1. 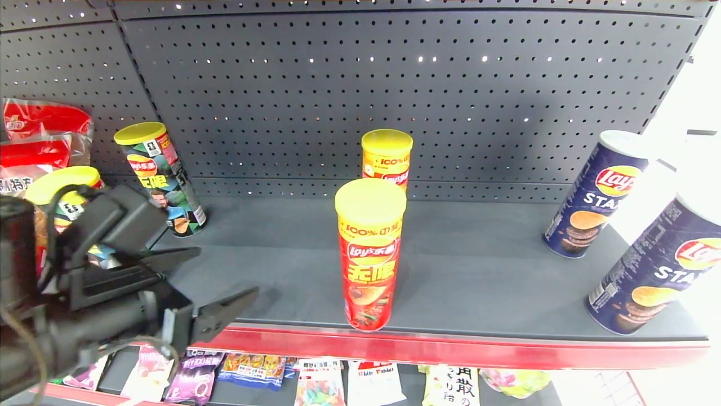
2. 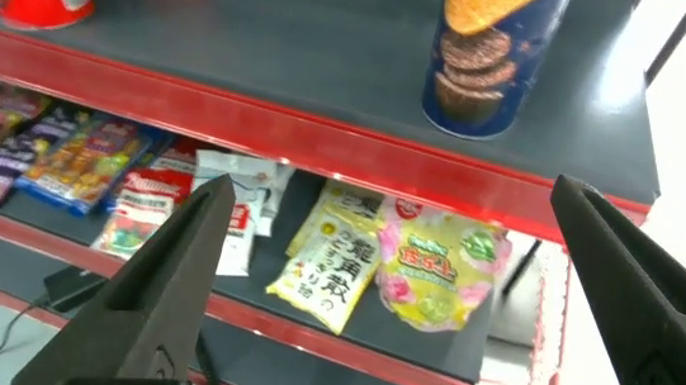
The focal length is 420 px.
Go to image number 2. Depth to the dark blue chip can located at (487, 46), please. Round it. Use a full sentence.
From the lens, the dark blue chip can located at (487, 46) is about 8 inches away.
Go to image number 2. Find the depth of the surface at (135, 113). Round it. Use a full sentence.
The camera depth at the surface at (135, 113) is 13 inches.
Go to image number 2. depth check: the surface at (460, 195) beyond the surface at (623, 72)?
No
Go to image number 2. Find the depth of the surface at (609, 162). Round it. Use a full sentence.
The photo places the surface at (609, 162) at a depth of 10 inches.
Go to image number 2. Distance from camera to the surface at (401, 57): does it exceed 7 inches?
Yes
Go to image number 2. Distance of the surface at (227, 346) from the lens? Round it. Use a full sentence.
From the lens, the surface at (227, 346) is about 39 inches away.
